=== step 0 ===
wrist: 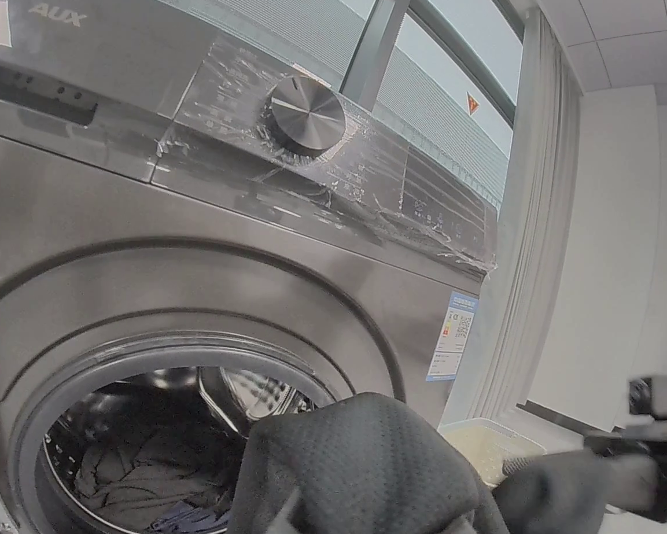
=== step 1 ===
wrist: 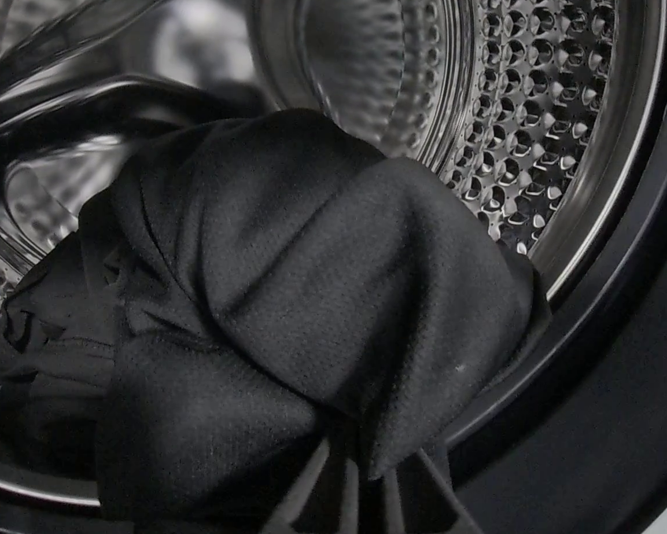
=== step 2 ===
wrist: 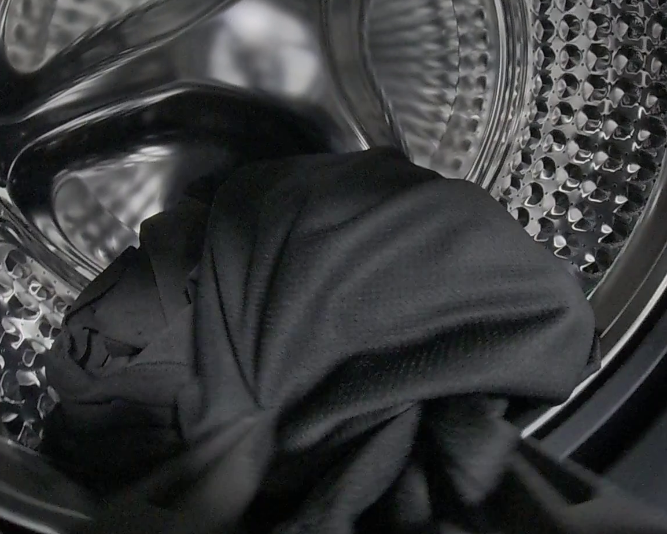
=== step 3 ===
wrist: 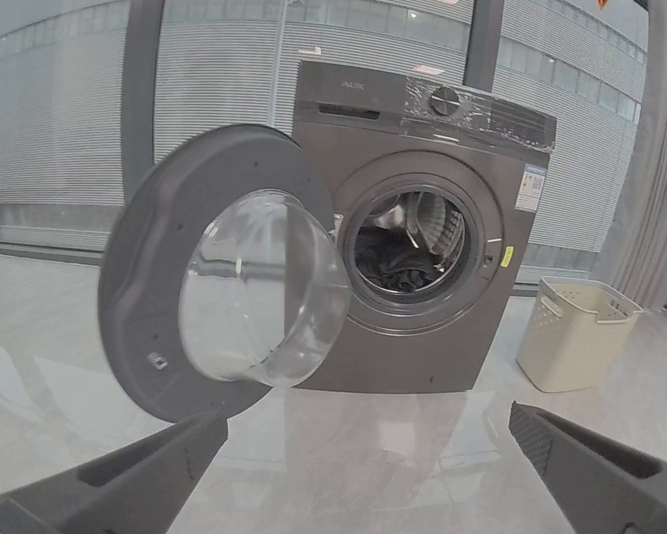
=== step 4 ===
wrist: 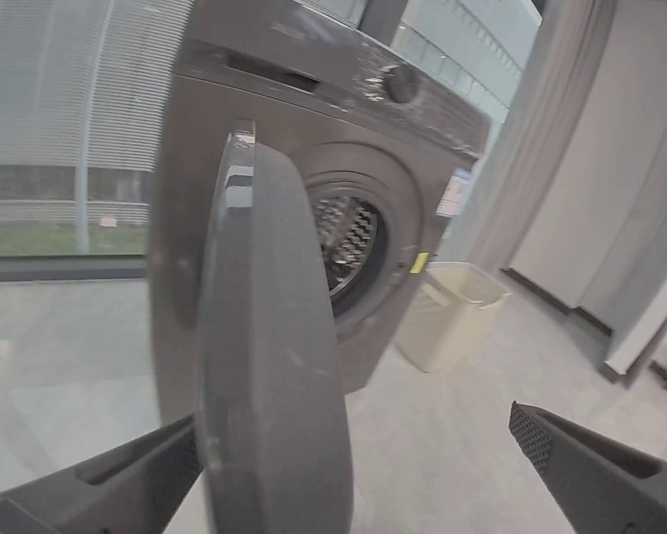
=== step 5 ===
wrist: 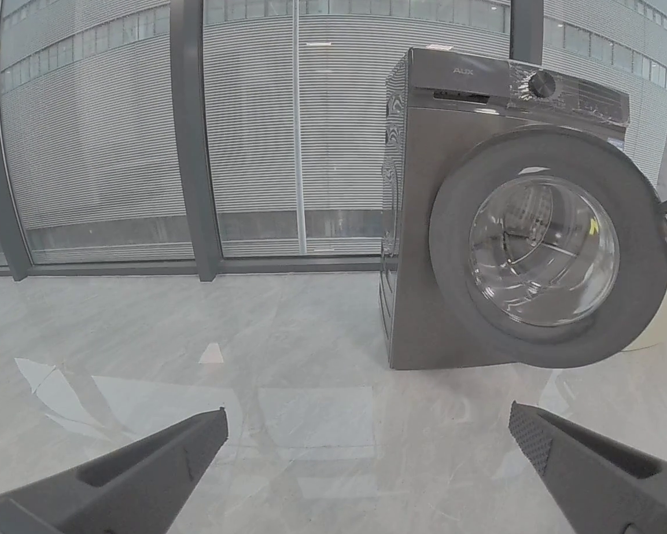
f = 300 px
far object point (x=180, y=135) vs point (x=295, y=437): Point (x=180, y=135).
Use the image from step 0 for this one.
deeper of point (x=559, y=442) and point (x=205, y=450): Point (x=559, y=442).
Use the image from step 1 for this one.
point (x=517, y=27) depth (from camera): 7.3 inches.
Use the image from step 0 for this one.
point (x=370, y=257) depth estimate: 9.9 inches.
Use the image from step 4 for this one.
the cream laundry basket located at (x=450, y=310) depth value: 36.7 inches.
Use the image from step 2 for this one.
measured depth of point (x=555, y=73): 7.9 inches.
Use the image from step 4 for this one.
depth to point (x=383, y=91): 15.0 inches.
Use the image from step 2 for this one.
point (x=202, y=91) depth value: 7.0 inches.
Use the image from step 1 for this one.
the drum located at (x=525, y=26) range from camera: 7.0 inches.
